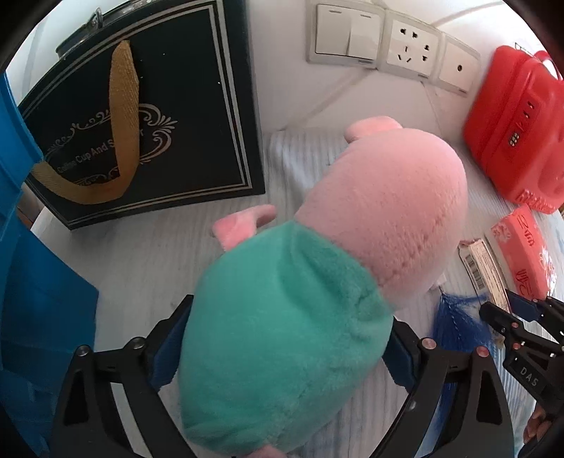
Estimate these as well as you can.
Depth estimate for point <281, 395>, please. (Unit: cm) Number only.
6
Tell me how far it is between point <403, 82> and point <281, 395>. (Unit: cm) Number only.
31
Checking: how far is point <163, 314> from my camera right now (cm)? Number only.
14
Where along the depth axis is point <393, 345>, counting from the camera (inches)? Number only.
3
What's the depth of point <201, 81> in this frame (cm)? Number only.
10
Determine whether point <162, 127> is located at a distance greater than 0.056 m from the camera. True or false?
true
